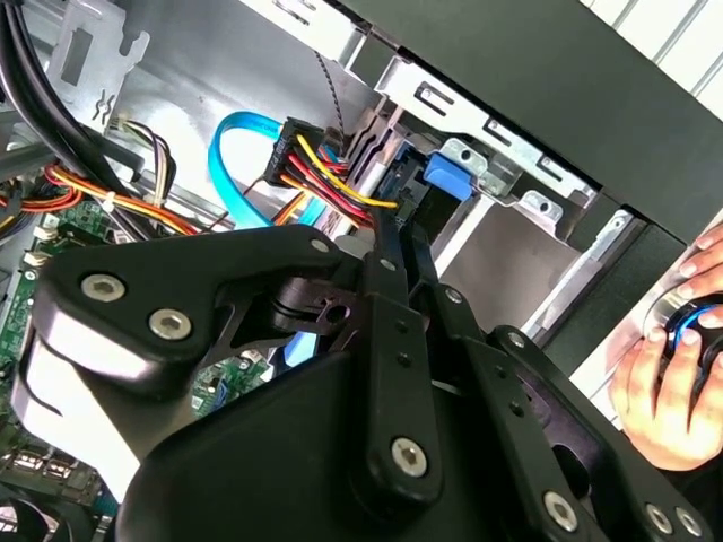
need distance the spot at (146,331) to the spot at (542,348)
Measure in cm. Roughly is fine.
14 centimeters.

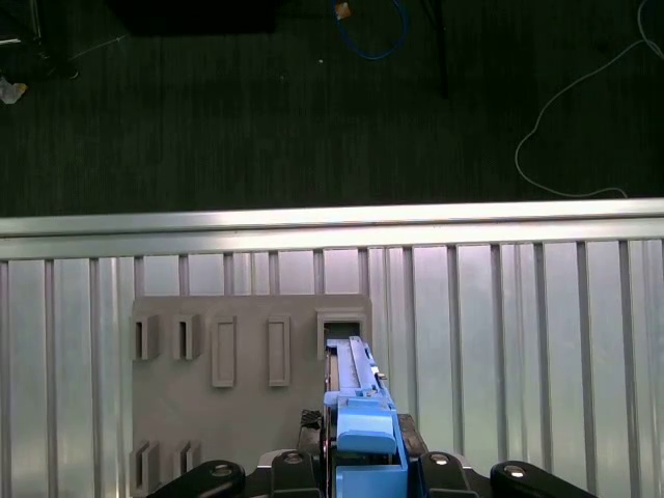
need distance the spot at (550,151) to the spot at (648,97)
Measure in cm. Roughly is fine.
36 centimeters.

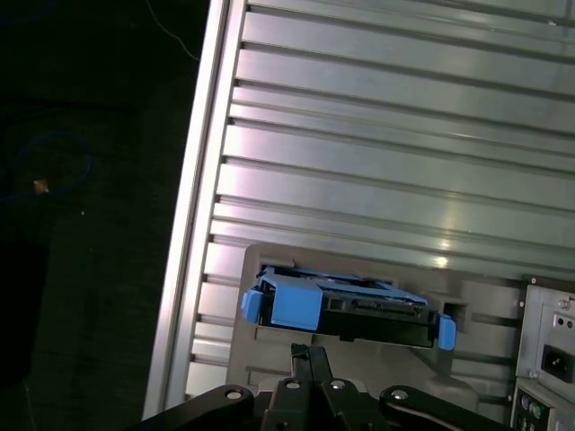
need distance the spot at (476,250) to the spot at (377,169)
Measure in cm. Roughly is fine.
13 centimeters.

